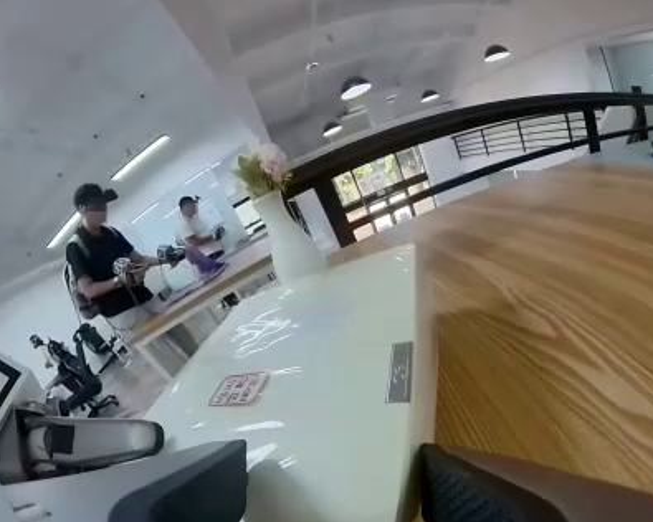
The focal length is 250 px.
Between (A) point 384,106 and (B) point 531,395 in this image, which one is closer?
(B) point 531,395

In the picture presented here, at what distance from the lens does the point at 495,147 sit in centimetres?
571.8

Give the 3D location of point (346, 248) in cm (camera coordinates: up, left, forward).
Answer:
(3.3, -5.2, 66.9)

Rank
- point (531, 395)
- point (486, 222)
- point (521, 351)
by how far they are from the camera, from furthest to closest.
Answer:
point (486, 222) → point (521, 351) → point (531, 395)

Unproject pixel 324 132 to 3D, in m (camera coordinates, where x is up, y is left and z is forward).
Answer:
(3.144, 0.047, 6.047)

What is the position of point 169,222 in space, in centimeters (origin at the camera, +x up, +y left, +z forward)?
(89.2, 314.8, 470.7)

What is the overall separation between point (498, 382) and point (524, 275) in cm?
15.7

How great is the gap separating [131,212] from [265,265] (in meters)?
5.312

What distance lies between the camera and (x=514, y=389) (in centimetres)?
13.0

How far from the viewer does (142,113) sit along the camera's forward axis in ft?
11.469

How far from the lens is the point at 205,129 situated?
14.445 ft

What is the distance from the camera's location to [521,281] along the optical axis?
23.1 centimetres

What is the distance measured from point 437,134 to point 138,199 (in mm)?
5753

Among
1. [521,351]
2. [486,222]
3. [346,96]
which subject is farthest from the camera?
[346,96]

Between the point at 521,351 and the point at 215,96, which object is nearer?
the point at 521,351

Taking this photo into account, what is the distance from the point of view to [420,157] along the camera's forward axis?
7533 millimetres

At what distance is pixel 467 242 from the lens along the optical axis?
15.19 inches

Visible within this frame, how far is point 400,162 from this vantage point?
25.437 ft

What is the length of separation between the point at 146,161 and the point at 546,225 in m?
5.851

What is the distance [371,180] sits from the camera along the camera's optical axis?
7.794m

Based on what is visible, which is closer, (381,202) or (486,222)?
(486,222)

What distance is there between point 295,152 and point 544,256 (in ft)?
23.859

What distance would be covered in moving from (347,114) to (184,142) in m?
3.921
